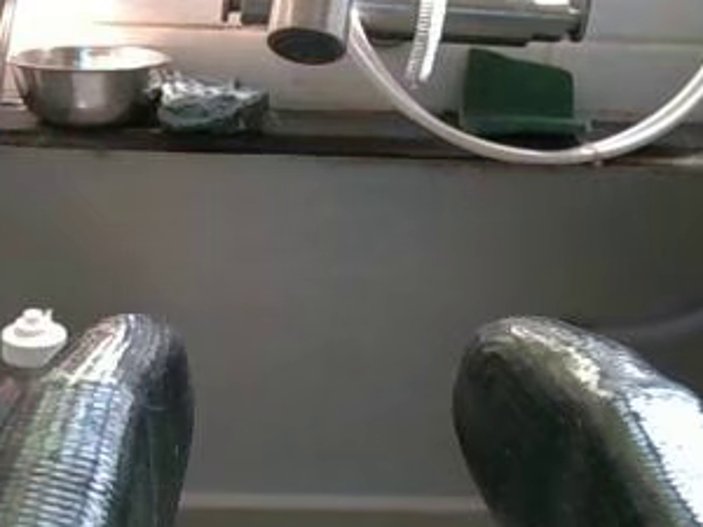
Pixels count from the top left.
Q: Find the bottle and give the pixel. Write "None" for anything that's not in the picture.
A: (29, 345)
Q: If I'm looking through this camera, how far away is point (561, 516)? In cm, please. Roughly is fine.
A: 8 centimetres
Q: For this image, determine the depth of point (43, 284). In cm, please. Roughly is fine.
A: 51 centimetres
